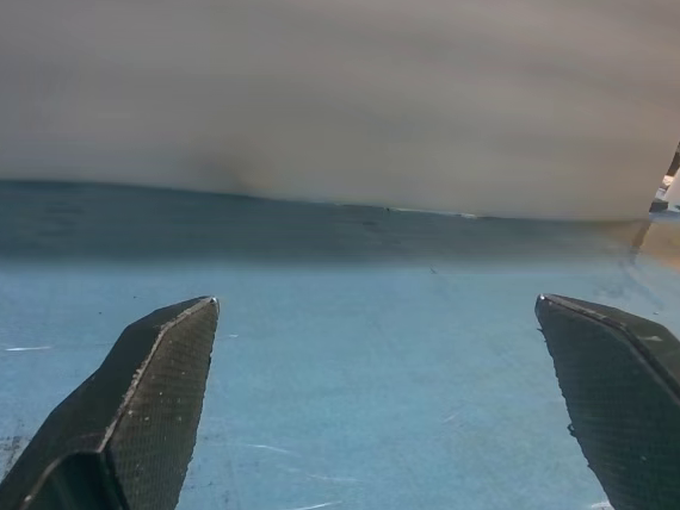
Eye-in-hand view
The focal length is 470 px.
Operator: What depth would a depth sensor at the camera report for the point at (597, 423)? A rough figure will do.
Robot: 83mm
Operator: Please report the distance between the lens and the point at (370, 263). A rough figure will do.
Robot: 475mm
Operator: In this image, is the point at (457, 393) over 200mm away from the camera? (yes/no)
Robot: yes
